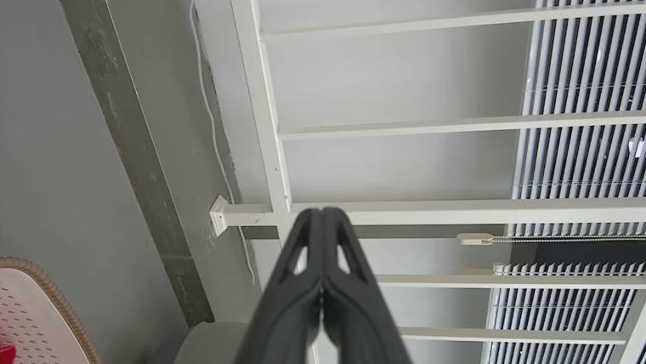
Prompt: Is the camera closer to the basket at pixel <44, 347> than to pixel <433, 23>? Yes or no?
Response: yes

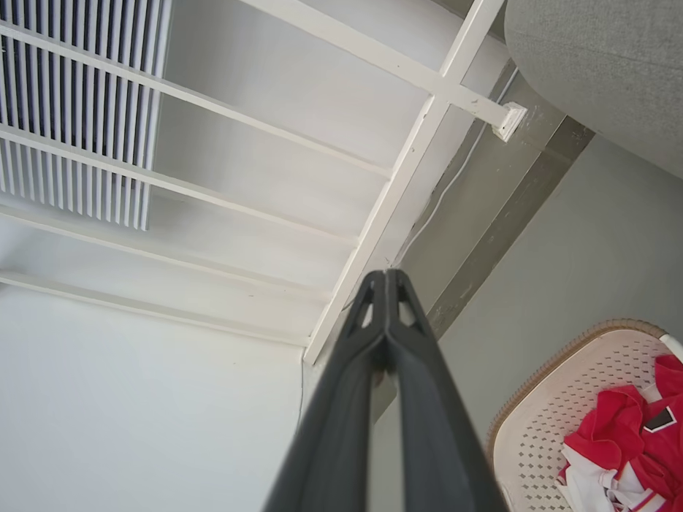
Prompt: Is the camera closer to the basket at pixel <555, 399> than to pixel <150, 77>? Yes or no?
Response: yes

